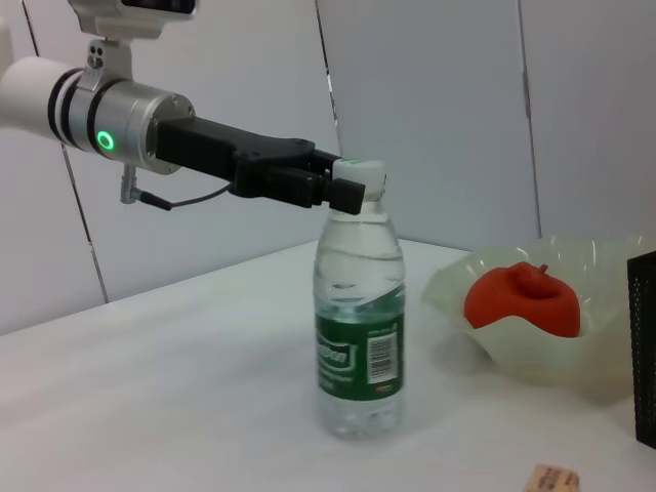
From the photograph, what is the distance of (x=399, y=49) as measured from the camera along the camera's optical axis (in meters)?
0.810

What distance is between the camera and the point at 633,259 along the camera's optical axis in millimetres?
337

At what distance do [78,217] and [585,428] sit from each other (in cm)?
68.4

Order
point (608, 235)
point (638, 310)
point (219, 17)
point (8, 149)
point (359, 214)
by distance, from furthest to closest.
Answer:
point (219, 17), point (8, 149), point (608, 235), point (359, 214), point (638, 310)

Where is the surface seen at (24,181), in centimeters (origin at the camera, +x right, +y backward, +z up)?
(-39.4, -79.4, 8.3)

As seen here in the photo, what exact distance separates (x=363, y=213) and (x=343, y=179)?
0.97 inches

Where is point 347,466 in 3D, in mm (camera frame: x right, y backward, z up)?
(8, -384, -135)

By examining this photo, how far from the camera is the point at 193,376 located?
561 mm

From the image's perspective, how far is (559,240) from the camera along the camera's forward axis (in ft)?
1.899

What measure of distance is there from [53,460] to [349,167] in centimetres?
30.3

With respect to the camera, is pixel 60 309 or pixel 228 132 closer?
pixel 228 132

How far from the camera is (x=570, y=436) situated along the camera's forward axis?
1.237 feet

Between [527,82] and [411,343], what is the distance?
0.303 meters

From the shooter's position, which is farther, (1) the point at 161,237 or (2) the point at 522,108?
(1) the point at 161,237

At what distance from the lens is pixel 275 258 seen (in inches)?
36.96

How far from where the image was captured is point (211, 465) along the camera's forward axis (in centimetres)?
41.1

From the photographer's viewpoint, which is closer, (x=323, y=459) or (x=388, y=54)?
(x=323, y=459)

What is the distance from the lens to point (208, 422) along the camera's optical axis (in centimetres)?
47.1

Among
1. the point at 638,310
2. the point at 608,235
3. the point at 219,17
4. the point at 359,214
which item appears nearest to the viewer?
the point at 638,310

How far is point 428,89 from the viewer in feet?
2.562

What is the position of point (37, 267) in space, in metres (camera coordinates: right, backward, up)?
(-0.386, -0.813, -0.025)

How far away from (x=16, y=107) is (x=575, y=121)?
19.16 inches

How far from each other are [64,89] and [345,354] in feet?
0.849
